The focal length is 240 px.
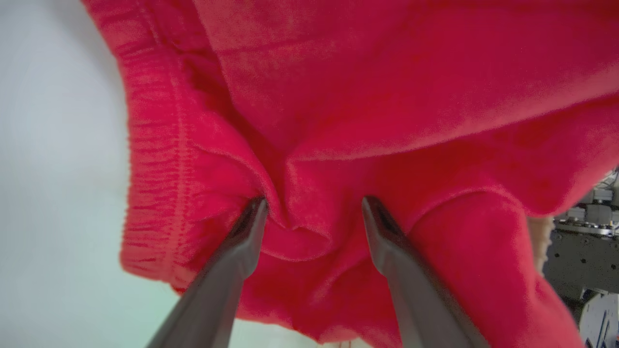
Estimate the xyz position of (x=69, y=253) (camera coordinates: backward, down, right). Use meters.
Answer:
(-0.097, 0.030, -0.105)

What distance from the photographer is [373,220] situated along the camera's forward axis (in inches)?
3.45

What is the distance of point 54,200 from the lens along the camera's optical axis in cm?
9.1

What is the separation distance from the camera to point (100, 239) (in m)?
0.102

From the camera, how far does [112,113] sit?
3.73 inches

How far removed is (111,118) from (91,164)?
0.021 m

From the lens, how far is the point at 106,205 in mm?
100

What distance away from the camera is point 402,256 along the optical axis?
0.239 ft

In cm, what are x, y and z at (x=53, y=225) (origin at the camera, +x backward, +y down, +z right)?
(-9.2, 1.7, -10.7)

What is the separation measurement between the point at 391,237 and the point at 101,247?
125 mm

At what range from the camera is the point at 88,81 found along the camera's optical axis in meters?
0.090

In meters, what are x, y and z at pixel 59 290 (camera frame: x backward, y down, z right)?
(-0.097, 0.047, -0.112)

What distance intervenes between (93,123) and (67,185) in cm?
2.8

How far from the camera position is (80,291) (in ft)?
0.332

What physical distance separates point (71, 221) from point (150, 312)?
5.8 centimetres

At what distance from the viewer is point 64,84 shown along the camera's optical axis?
0.088 metres

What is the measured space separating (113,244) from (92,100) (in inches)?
2.50
